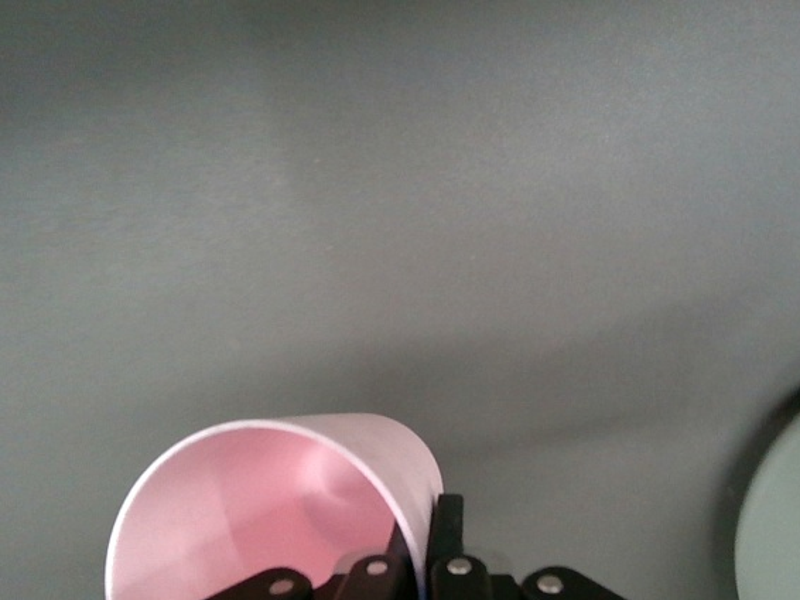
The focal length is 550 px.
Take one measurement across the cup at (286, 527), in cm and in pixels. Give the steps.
Actual size ~ 8.5 cm
Edge pixels: (114, 524), (427, 531)
Size in the image = sqrt((427 - 114)**2 + (531 - 524)**2) = 313 px
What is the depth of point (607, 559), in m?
0.343
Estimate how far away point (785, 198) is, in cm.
28.8
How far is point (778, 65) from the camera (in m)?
0.273
